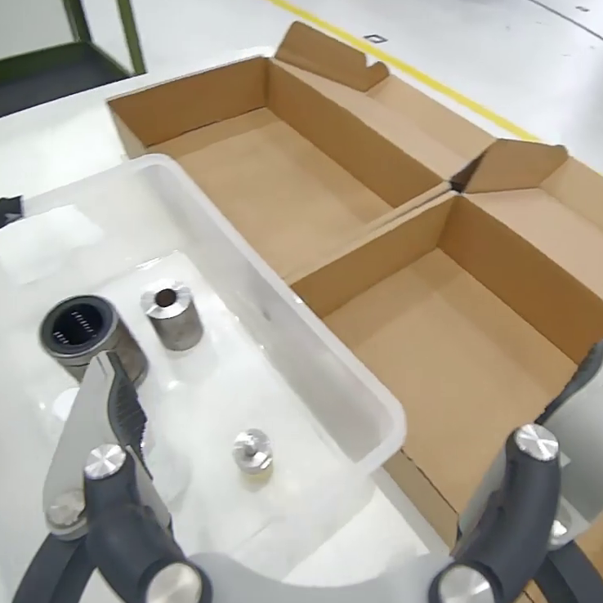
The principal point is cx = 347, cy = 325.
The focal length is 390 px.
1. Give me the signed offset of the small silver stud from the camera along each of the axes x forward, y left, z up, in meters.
(0.249, 0.054, -0.079)
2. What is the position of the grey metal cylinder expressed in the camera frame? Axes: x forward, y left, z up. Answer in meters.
(0.296, 0.124, 0.009)
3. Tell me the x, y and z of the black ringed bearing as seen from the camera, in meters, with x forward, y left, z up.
(0.277, 0.188, -0.001)
